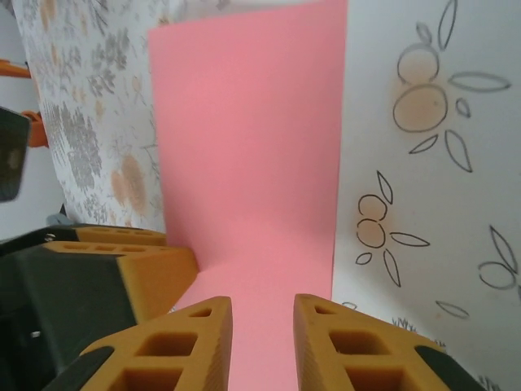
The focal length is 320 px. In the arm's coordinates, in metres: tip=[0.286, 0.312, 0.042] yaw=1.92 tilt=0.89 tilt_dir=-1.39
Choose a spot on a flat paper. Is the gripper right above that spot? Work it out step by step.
Flat paper: pixel (245, 147)
Where the gripper would land: (327, 276)
Offset right in the image ~ -0.037 m
Offset up in the image ~ 0.040 m
Image right, in the arm's axes = (cos(yaw), sin(yaw)) = (cos(1.92), sin(1.92)) = (-0.342, 0.940)
Image up, in the arm's axes = (-sin(yaw), cos(yaw)) = (-0.940, -0.342)
Move = offset right * image right + offset up * image up = -0.037 * (-0.342, 0.940) + 0.040 * (-0.940, -0.342) = (-0.025, -0.048) m
Target = tip + move = (0.286, 0.312) + (-0.025, -0.048) = (0.261, 0.264) m
Length of the move = sqrt((-0.025)**2 + (-0.048)**2) = 0.054 m
Lined up (within 0.02 m)? 0.054 >= 0.02, so no
